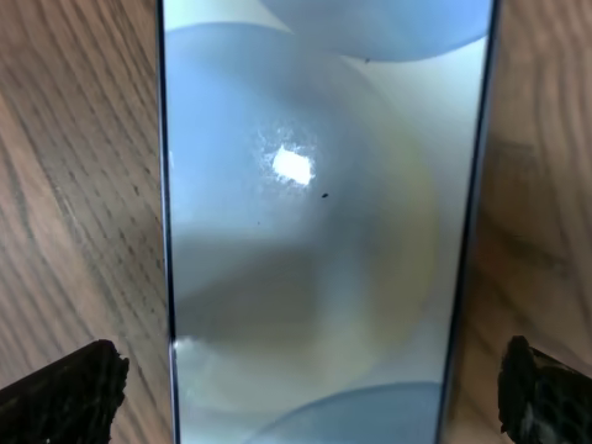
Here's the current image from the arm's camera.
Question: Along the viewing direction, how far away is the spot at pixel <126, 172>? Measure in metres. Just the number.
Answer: 0.11

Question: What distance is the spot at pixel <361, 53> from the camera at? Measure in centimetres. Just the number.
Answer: 9

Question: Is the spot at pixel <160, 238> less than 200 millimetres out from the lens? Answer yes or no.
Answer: Yes

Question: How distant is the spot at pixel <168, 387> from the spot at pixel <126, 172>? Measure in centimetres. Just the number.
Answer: 7

